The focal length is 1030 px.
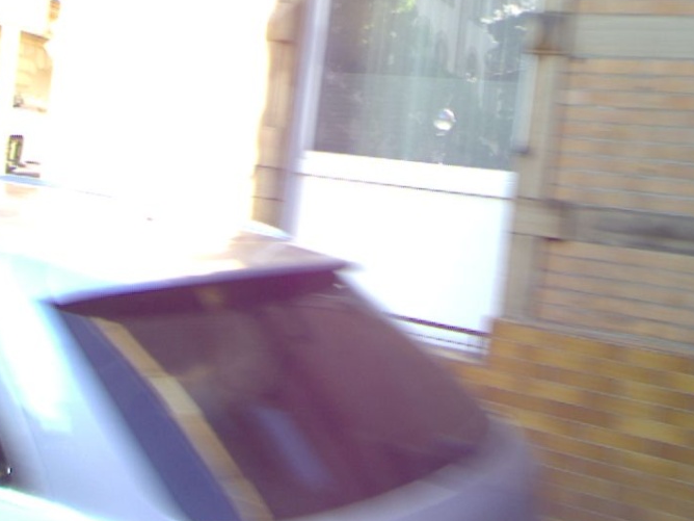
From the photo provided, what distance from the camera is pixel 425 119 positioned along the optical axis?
610 centimetres

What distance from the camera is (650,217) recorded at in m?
4.89

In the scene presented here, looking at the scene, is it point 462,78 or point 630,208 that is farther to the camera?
point 462,78

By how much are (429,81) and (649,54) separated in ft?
4.94

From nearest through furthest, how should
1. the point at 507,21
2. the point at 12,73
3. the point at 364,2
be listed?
the point at 507,21 → the point at 364,2 → the point at 12,73

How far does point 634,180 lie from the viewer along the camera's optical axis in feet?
16.2

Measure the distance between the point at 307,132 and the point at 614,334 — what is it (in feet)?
6.98

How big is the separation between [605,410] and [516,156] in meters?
1.52

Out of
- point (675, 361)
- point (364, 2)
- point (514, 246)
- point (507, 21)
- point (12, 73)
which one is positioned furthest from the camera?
point (12, 73)

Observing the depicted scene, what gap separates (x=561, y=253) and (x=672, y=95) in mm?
875

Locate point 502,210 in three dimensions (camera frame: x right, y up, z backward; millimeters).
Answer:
(808, 258, -5491)

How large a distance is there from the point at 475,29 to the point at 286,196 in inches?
56.4

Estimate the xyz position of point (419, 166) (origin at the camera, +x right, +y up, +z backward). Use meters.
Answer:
(0.41, 0.53, -6.02)

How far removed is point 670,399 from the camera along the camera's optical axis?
187 inches

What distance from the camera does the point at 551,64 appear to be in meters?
5.08

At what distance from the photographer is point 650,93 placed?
4.89 metres

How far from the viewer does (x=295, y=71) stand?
5.89 m

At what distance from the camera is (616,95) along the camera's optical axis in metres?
4.99

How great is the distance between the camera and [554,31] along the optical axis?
16.5 ft

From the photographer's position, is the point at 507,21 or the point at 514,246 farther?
the point at 507,21

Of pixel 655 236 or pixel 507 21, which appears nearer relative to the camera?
pixel 655 236

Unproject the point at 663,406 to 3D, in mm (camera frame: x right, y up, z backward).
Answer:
(1410, -622, -4758)

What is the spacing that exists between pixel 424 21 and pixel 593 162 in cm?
156
